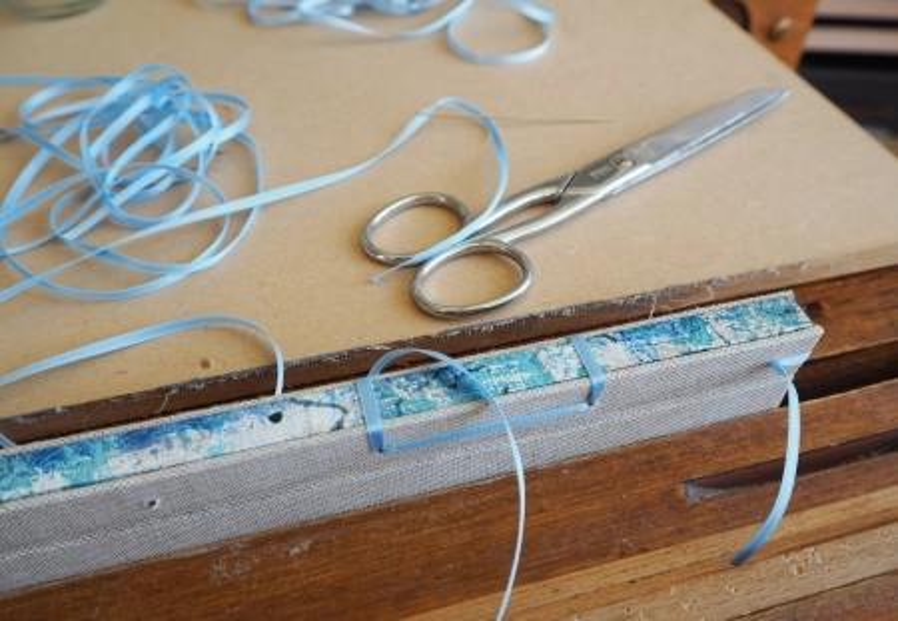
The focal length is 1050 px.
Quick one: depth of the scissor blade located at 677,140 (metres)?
The camera is 0.417 metres from the scissor blade located at 677,140.
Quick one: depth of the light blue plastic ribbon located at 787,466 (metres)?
The camera is 0.348 metres from the light blue plastic ribbon located at 787,466.
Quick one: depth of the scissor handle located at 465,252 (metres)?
The camera is 0.384 metres from the scissor handle located at 465,252.
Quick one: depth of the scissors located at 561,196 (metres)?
The camera is 0.400 metres from the scissors located at 561,196.
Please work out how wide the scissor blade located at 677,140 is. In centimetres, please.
roughly 1.3 centimetres
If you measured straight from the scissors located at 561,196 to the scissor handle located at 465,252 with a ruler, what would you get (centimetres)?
~4.6 centimetres
